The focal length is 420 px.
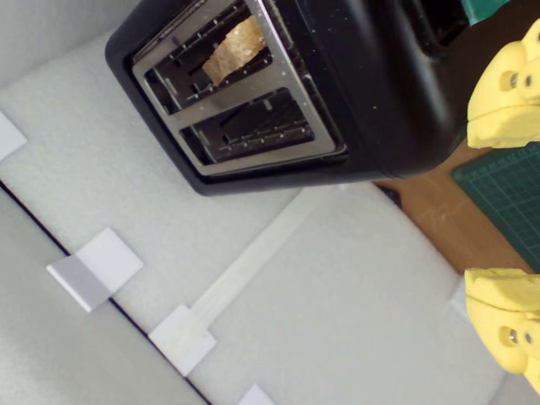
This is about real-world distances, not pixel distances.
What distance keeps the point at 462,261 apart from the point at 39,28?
0.745 metres

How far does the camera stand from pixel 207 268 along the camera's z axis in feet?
1.913

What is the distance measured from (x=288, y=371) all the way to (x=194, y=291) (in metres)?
0.175

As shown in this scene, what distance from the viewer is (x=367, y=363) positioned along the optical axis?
2.126 ft

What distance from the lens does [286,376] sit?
0.587 metres

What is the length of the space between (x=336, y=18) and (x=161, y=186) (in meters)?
0.379

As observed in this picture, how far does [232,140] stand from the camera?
20.33 inches

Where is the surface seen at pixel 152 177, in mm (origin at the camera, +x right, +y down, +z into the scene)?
(-168, -36, 590)

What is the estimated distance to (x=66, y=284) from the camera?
0.472 m

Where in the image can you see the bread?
[234,48]

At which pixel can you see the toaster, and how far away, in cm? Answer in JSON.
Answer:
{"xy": [373, 102], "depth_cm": 30.6}

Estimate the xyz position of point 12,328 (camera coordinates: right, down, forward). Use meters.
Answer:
(-0.247, 0.120, 0.387)

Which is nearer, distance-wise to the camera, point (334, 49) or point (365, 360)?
point (334, 49)

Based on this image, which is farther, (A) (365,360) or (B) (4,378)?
(A) (365,360)

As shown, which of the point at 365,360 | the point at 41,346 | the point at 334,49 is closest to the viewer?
the point at 334,49

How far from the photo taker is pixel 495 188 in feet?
2.062

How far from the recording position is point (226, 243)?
0.603 metres

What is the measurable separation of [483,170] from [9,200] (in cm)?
64.3

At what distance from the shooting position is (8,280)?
421 millimetres
